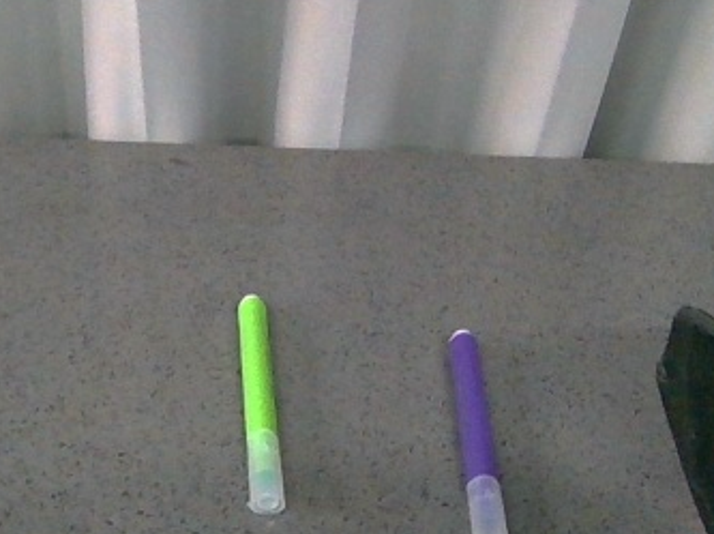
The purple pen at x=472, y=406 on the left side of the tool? no
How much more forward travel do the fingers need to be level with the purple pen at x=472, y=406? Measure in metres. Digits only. 0.239
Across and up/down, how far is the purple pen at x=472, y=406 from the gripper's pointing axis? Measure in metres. right by 0.115, down by 0.259
